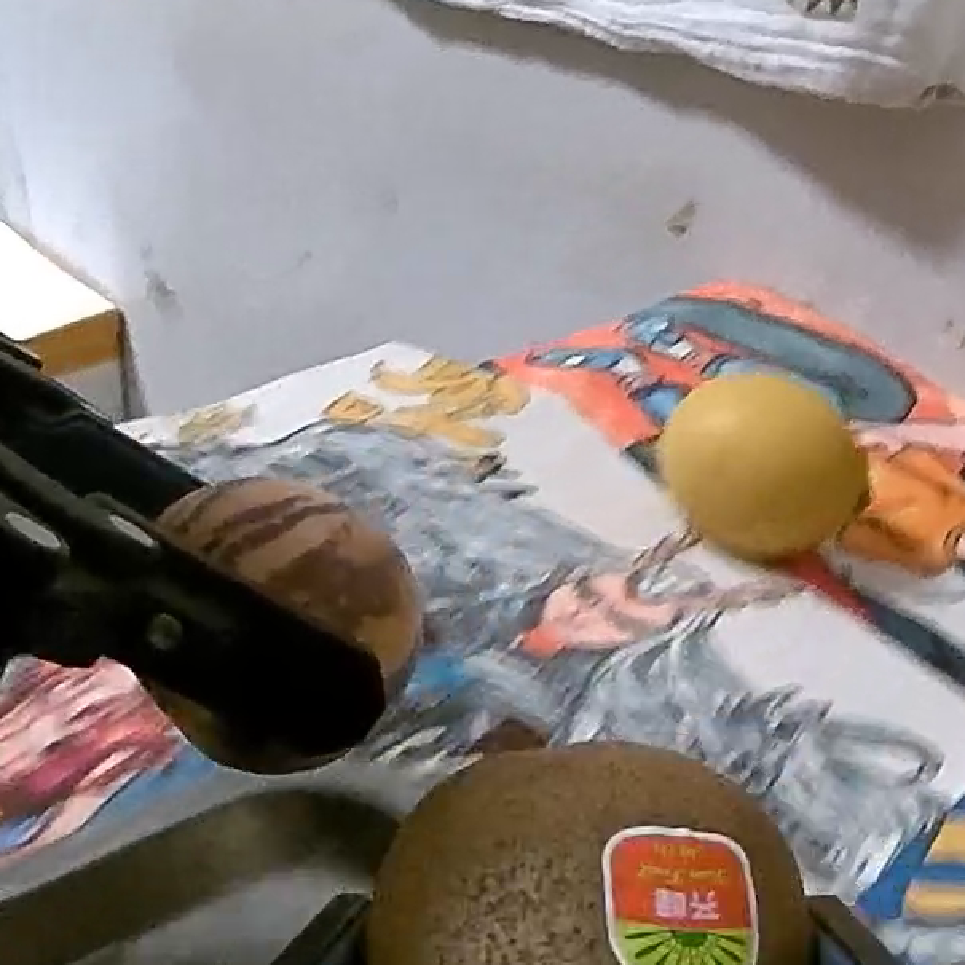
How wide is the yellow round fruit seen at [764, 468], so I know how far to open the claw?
approximately 5.5 centimeters

